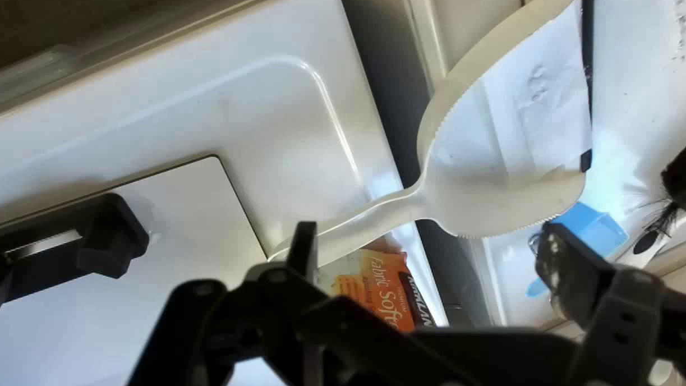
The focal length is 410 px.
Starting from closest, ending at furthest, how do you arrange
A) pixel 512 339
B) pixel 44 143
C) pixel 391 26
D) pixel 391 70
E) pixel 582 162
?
1. pixel 512 339
2. pixel 44 143
3. pixel 391 26
4. pixel 391 70
5. pixel 582 162

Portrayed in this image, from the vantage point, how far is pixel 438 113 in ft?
1.052

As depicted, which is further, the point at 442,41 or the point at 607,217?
the point at 607,217

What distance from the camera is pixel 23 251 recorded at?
1.140ft

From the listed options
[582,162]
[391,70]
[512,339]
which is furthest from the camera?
[582,162]

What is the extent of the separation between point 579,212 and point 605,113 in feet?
0.370

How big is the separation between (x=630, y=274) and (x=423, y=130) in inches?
9.06

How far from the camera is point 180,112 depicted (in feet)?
1.086

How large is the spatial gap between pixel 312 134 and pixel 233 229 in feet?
0.384

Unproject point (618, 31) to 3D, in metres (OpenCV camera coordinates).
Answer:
(0.253, -0.148, 0.374)

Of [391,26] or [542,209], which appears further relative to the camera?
[542,209]

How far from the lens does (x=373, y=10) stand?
1.231ft

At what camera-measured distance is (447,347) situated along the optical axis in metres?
0.090

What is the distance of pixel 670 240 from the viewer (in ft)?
1.813

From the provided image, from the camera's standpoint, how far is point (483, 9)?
33.7 cm

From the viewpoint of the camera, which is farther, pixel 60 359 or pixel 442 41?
pixel 60 359

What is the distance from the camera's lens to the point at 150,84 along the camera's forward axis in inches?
12.37

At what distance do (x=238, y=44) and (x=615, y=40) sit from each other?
339 millimetres

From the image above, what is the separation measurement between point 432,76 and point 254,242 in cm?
22.6

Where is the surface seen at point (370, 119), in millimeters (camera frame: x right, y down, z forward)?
(25, -65, 366)

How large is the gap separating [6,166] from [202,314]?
0.323 metres

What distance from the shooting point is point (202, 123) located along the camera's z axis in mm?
339

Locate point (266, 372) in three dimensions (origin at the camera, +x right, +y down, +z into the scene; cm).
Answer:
(-9.0, 21.3, 49.0)
